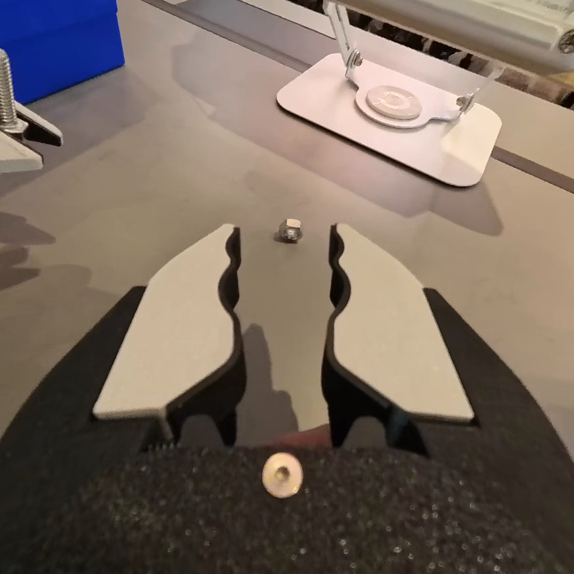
From this vantage point, how far off is point (387, 306) in m? 0.087
Tell me how far into the scene point (79, 103) sits, measured from the camera. Report lengths in m. 0.294
Quick check: how far is point (79, 103) from point (387, 306) in m? 0.358
Looking at this photo, what's the depth of point (5, 348) in m? 0.184
Can you tell me whether point (254, 107) or point (562, 273) is closer to the camera? point (562, 273)
is point (311, 3) behind point (282, 176) depth-wise Yes
distance from point (254, 107) to point (562, 273) in m? 0.316
Roughly how far is point (311, 3) from point (282, 176) in the actual scene in m? 2.874
